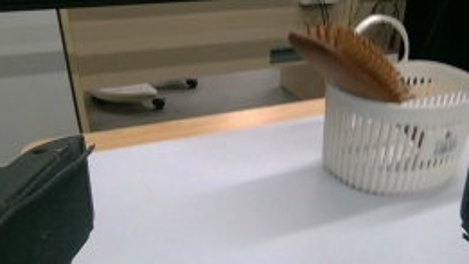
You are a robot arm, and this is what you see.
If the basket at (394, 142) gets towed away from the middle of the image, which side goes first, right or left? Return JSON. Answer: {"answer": "right"}
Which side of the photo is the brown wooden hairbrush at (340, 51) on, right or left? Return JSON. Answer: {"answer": "right"}
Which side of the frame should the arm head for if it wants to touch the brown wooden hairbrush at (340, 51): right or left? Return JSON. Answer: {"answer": "right"}
